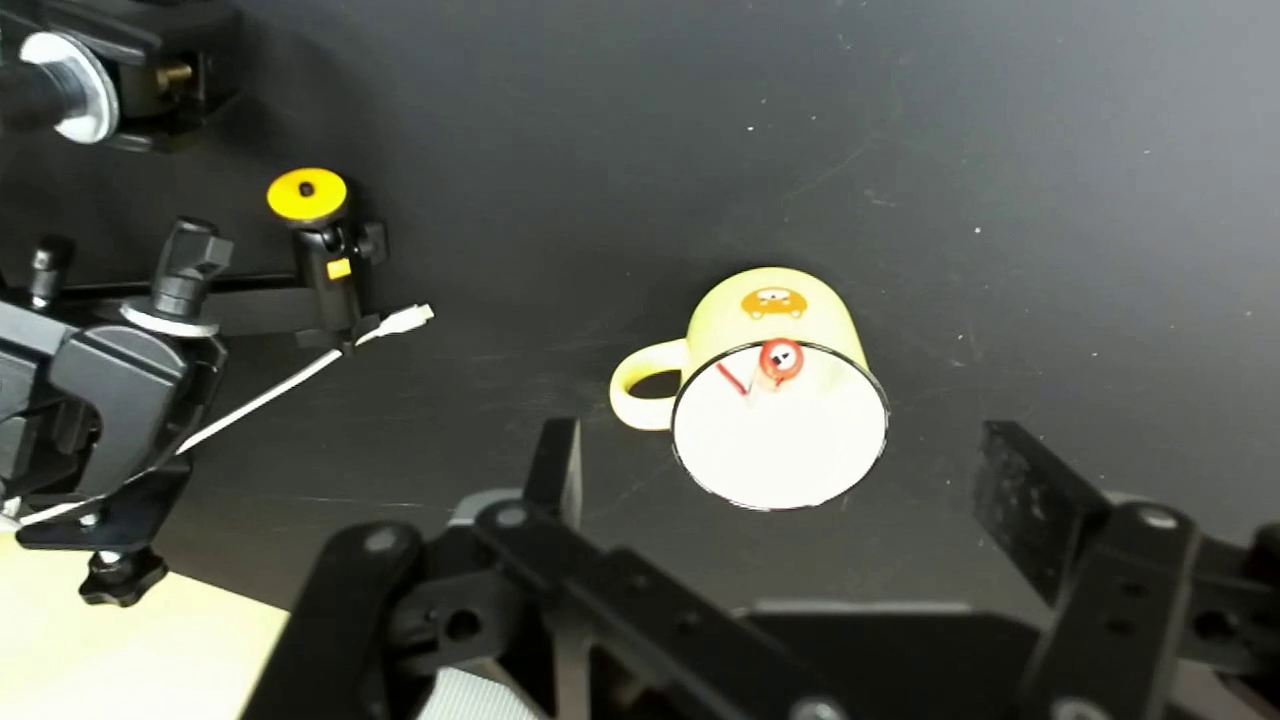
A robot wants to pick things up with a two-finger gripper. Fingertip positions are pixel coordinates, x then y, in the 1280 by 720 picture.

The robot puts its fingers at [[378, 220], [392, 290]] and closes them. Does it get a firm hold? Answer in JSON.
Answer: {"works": false, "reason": "misses"}

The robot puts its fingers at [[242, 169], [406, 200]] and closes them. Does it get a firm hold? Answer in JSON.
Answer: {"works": true}

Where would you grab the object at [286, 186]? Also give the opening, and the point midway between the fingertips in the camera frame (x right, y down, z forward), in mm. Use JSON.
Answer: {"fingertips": [[315, 145], [335, 226]], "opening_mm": 40, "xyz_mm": [-151, -84, 349]}

